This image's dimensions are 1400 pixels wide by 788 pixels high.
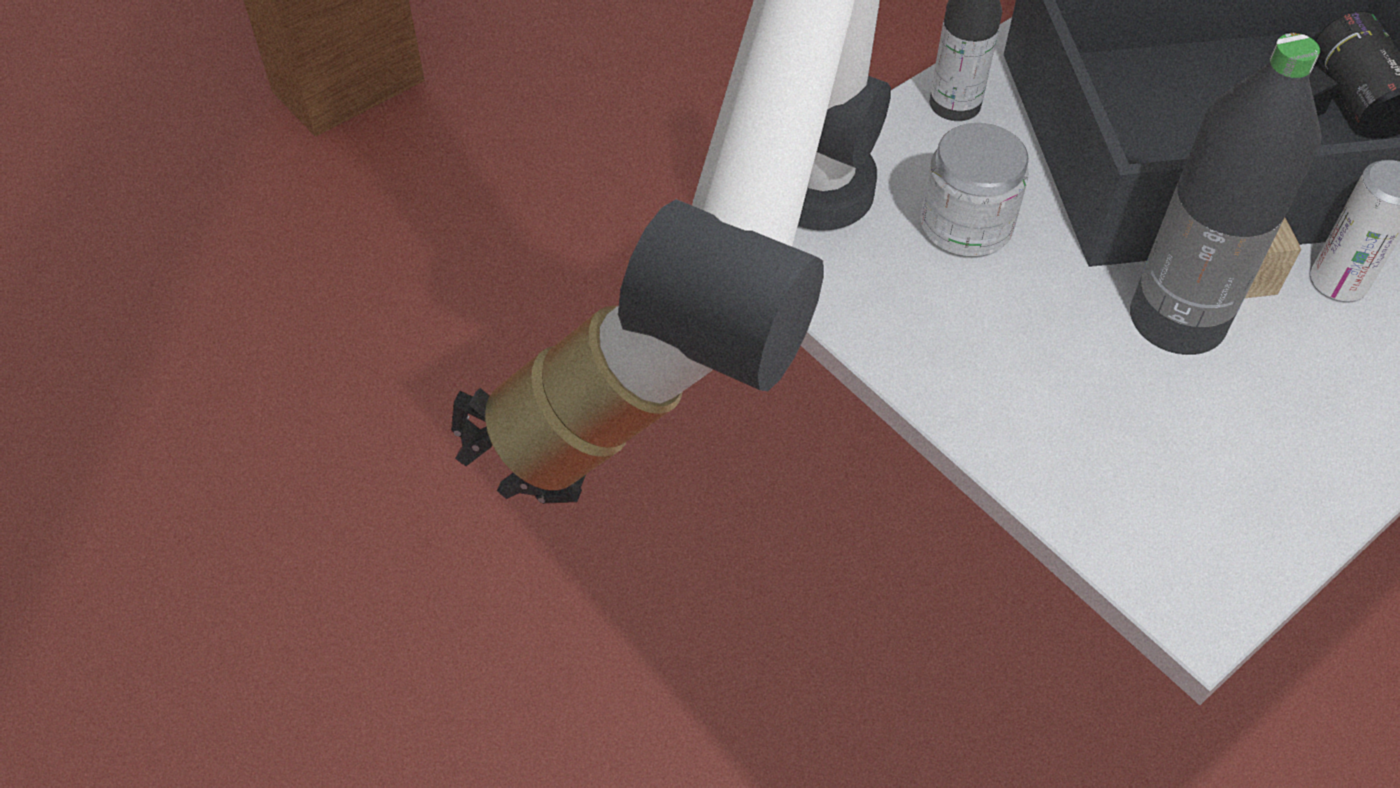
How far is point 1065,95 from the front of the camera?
1.32m

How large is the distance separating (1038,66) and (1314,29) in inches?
13.83

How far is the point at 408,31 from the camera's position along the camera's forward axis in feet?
8.51

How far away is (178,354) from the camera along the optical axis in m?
2.31

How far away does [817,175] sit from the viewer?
4.293ft

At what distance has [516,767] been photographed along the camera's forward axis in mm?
1902

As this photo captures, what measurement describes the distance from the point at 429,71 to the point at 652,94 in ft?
1.43

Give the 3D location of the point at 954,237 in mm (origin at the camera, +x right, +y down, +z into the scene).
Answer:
(235, -144, 1300)

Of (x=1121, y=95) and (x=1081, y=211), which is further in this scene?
(x=1121, y=95)

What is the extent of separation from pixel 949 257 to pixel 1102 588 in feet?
1.18

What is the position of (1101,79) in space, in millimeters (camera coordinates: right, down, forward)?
(417, -326, 1463)

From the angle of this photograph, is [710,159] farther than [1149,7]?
No

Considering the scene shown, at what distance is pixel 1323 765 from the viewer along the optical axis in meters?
1.91

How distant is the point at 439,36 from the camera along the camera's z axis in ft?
9.13

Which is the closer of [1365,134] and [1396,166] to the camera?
[1396,166]

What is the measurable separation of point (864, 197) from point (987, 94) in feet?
0.75

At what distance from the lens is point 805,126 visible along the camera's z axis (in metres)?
0.82

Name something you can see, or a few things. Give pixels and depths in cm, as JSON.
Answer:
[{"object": "can", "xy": [1361, 235], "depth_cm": 122.5}, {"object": "bottle", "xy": [1230, 203], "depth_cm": 110.5}]
